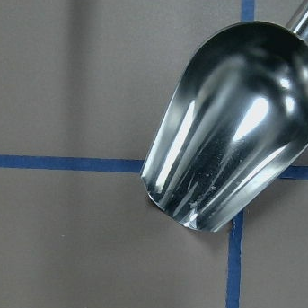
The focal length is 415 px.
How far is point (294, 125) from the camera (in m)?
0.282
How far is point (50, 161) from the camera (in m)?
0.324
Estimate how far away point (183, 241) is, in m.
0.317
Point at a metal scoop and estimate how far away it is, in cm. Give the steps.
Location: (235, 121)
Endpoints: (192, 228), (284, 27)
Span in pixels = √((284 - 192)² + (228 - 27)²) = 221 px
Actual span ≈ 14.7 cm
Distance from the camera = focal length · actual span / span in pixels = 415 · 14.7 / 221 = 27.6 cm
